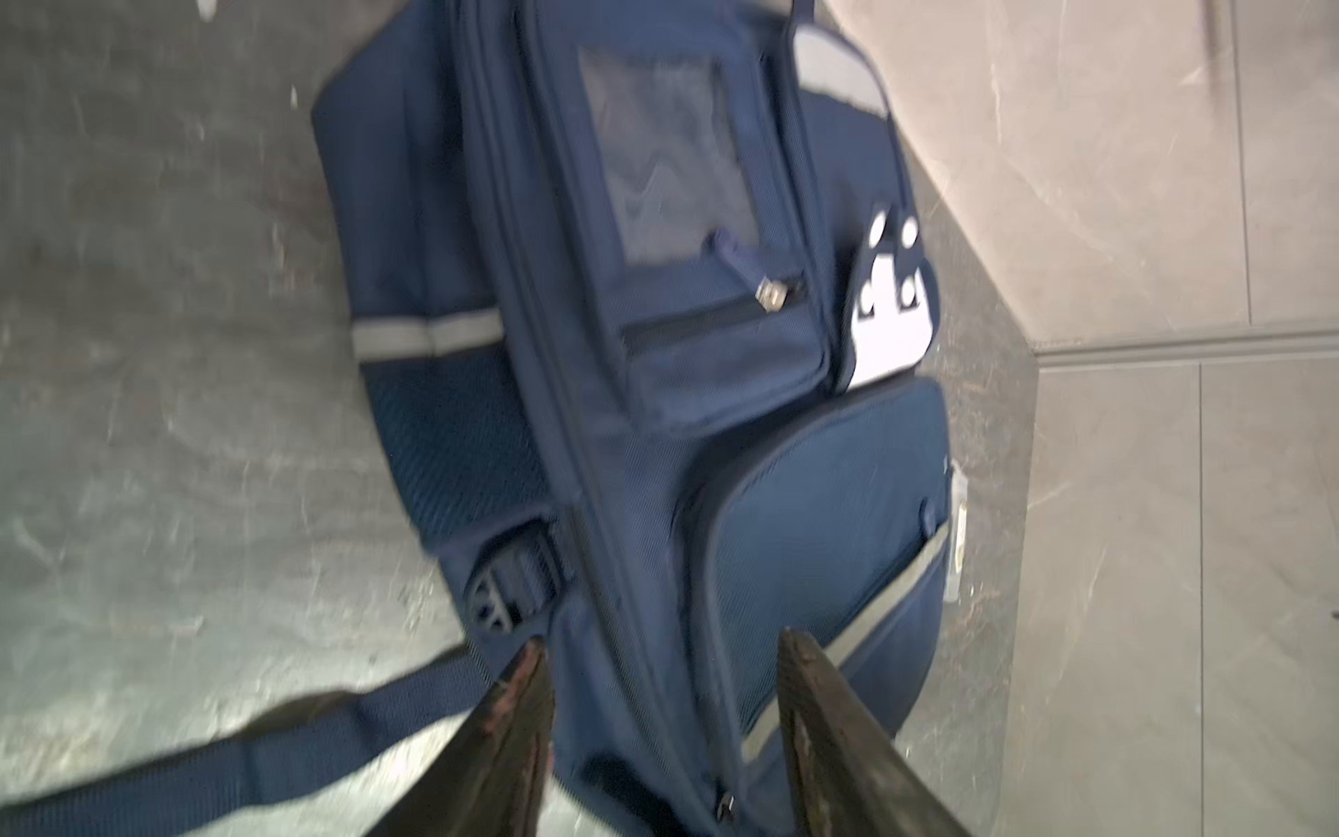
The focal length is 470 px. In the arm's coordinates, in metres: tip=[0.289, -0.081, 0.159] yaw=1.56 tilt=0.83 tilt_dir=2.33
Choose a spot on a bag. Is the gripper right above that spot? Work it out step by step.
Bag: pixel (621, 187)
Spot straight below the gripper: (664, 670)
Error right in the picture ≈ 0.033 m (measured in the arm's xy plane; from this camera angle, the point appears left of the landing spot)
Error up in the picture ≈ 0.132 m
Picture right, in the arm's axes = (cos(yaw), sin(yaw)) = (cos(1.56), sin(1.56)) = (0.011, 1.000)
Picture up, in the arm's axes = (-sin(yaw), cos(yaw)) = (-1.000, 0.011)
Move = error right × picture right + error up × picture up = 0.033 × (0.011, 1.000) + 0.132 × (-1.000, 0.011) = (-0.132, 0.034) m
Goal = tip + move = (0.289, -0.081) + (-0.132, 0.034) = (0.157, -0.047) m
Length of the move = √((-0.132)² + 0.034²) = 0.136 m
Lined up (within 0.02 m)? 0.136 ≥ 0.02, so no
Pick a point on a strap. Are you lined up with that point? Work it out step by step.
Strap: pixel (318, 736)
Spot straight below the gripper: (664, 670)
Error right in the picture ≈ -0.048 m
Error up in the picture ≈ -0.062 m
Picture right, in the arm's axes = (cos(yaw), sin(yaw)) = (cos(1.56), sin(1.56)) = (0.011, 1.000)
Picture up, in the arm's axes = (-sin(yaw), cos(yaw)) = (-1.000, 0.011)
Move = error right × picture right + error up × picture up = -0.048 × (0.011, 1.000) + (-0.062) × (-1.000, 0.011) = (0.061, -0.049) m
Goal = tip + move = (0.289, -0.081) + (0.061, -0.049) = (0.350, -0.130) m
Length of the move = √(0.061² + (-0.049)²) = 0.078 m
Lined up (within 0.02 m)? 0.078 ≥ 0.02, so no
